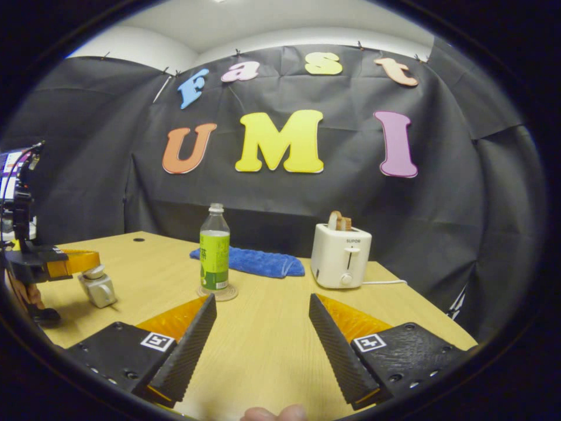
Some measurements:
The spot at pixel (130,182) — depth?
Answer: Roughly 92.1 centimeters.
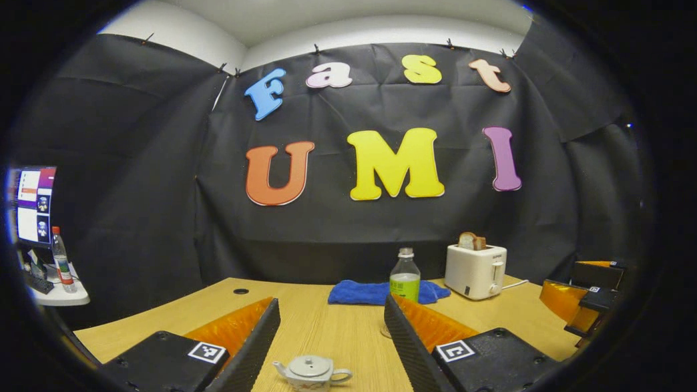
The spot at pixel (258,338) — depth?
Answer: Roughly 8.1 centimeters.
